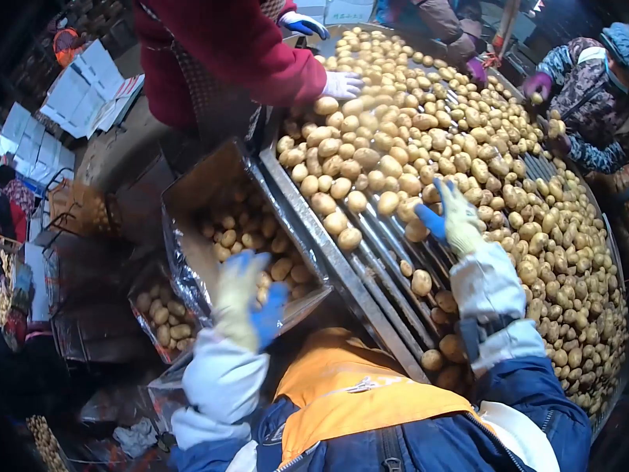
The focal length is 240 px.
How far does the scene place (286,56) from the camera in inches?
14.54

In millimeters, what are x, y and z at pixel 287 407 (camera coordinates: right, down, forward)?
(-45, 267, 305)

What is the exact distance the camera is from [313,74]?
43.6 cm

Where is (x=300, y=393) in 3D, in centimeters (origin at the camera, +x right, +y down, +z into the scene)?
(-2.6, 25.4, 32.9)

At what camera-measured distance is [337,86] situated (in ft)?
1.718

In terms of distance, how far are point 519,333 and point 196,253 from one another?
670mm

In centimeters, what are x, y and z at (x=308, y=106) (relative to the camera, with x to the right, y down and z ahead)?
(-1.9, -33.0, 55.6)

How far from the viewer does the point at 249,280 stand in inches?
13.49

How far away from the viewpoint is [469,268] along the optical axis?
314 mm

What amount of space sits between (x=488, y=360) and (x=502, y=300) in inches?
3.64

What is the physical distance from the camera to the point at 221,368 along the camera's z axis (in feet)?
0.880

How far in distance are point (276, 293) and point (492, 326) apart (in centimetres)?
34.2

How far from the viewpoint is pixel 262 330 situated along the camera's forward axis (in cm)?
31.5

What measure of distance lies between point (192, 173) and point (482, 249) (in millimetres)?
734

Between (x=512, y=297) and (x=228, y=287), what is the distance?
1.423ft

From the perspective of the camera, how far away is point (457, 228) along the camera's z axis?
1.189 ft

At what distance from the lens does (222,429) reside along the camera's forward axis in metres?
0.244

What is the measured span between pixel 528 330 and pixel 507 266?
11.1 centimetres
